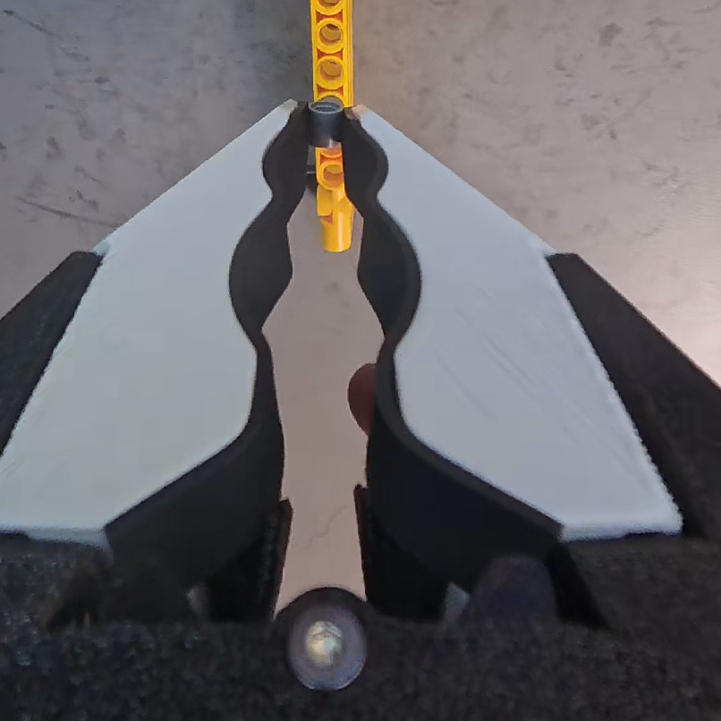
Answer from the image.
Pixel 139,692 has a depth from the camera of 2.2 inches.
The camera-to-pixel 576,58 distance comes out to 6.4 inches.
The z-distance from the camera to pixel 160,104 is 6.8 inches.
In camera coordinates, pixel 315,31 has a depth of 5.5 inches.
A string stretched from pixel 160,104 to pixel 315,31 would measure 2.1 inches.
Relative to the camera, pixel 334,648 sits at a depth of 2.4 inches.
